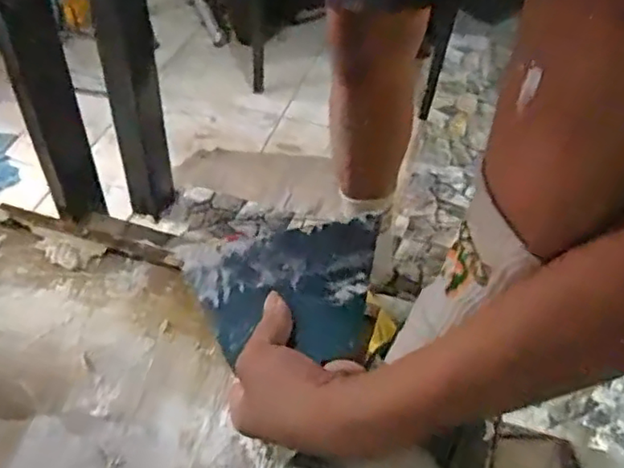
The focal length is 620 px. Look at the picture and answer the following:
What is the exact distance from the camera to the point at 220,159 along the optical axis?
158.7cm

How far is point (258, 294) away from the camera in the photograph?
41.2 cm

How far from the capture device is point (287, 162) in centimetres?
157.3

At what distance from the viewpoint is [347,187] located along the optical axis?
81.6 centimetres

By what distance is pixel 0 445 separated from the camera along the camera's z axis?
38.0 cm

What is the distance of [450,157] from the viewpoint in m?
1.381

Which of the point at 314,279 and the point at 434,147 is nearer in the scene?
the point at 314,279

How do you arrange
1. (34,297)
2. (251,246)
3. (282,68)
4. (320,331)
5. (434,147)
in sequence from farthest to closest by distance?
(282,68), (434,147), (34,297), (251,246), (320,331)

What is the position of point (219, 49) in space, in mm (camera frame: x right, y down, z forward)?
(-290, -576, 1940)

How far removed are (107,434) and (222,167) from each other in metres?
1.215

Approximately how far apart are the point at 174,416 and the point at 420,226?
2.752 ft

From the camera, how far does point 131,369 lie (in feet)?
1.449

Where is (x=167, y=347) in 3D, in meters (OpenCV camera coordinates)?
(-0.107, 0.085, 0.458)

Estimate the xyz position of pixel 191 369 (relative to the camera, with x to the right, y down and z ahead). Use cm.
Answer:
(-8.7, 9.9, 44.7)

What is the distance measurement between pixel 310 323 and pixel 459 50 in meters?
1.456

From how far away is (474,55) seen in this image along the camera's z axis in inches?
65.01

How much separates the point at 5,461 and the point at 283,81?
153.1 cm

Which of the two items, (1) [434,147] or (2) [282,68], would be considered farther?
(2) [282,68]

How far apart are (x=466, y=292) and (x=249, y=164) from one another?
129.2cm

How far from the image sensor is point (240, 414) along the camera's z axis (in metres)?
0.360

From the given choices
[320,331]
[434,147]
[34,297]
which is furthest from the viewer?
[434,147]

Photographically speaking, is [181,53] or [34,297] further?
[181,53]

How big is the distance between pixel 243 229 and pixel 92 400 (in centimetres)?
71.8
